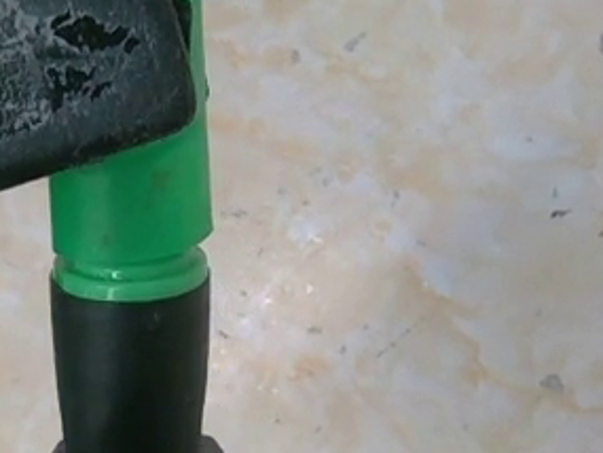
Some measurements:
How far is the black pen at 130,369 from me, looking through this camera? Estimated at 3.6 inches.
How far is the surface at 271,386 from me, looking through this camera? Estimated at 13.6 inches.
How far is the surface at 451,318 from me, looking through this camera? Estimated at 12.9 inches.
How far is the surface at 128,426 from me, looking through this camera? Estimated at 3.7 inches.
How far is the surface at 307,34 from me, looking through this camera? Estimated at 15.3 inches.
